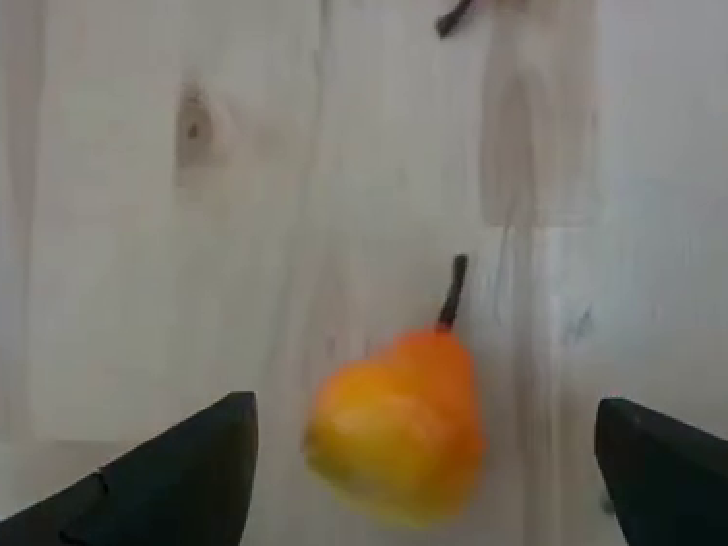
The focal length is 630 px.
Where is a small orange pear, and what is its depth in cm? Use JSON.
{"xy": [399, 428], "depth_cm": 9.9}
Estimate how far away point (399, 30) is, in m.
0.129
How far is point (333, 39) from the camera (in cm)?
13.0
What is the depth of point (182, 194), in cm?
13.2
